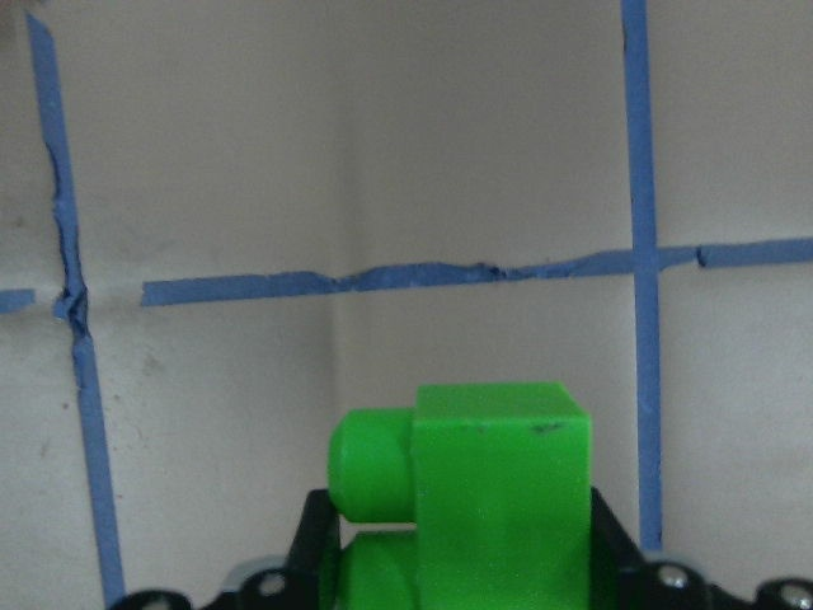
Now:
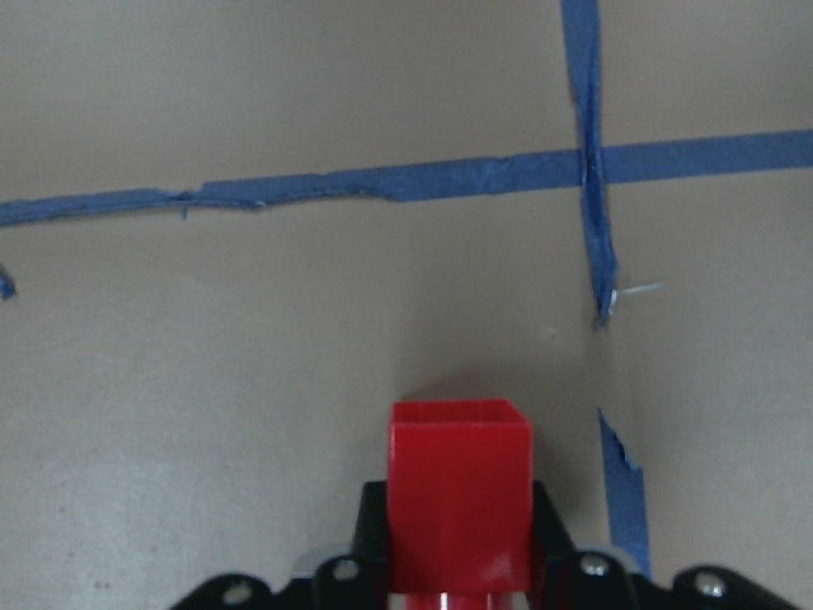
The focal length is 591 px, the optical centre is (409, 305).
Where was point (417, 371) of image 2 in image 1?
out of view
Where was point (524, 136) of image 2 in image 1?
out of view
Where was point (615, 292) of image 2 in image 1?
out of view
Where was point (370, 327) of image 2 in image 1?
out of view
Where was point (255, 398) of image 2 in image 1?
out of view
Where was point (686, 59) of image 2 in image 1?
out of view
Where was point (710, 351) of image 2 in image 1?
out of view
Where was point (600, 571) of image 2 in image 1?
on the gripper
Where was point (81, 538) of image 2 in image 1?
out of view
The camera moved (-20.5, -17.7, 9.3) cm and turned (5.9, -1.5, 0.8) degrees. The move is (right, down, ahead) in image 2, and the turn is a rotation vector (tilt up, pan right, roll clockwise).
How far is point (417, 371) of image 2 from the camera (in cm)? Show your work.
In image 1: out of view, so can't triangulate
Depth by eye ≈ 16.2 cm
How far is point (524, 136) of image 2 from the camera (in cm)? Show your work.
In image 1: out of view, so can't triangulate
Depth by eye ≈ 16.0 cm
